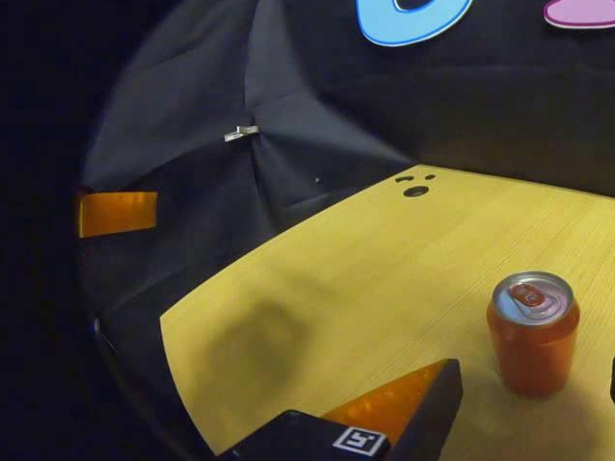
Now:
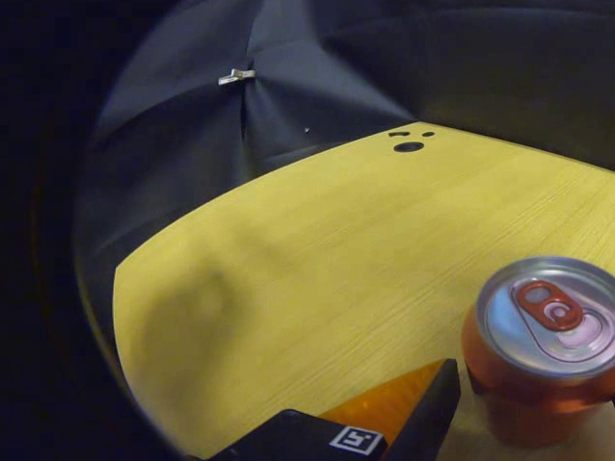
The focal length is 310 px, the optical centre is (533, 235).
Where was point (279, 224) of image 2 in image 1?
[323, 266]
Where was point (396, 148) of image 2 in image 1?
[405, 193]
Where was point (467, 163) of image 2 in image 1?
[467, 200]
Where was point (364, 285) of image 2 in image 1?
[408, 305]
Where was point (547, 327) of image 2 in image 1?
[527, 307]
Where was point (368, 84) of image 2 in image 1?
[368, 134]
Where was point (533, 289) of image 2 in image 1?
[519, 289]
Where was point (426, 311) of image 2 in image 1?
[457, 317]
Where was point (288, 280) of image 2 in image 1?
[346, 309]
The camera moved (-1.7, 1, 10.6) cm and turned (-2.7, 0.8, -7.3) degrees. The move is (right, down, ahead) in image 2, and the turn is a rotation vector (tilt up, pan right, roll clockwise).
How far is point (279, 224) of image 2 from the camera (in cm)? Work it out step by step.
In image 1: (323, 266)
Lens distortion: too large to triangulate
Depth ≈ 28.9 cm
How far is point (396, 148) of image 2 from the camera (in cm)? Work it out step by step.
In image 1: (405, 193)
Lens distortion: too large to triangulate
Depth ≈ 50.9 cm
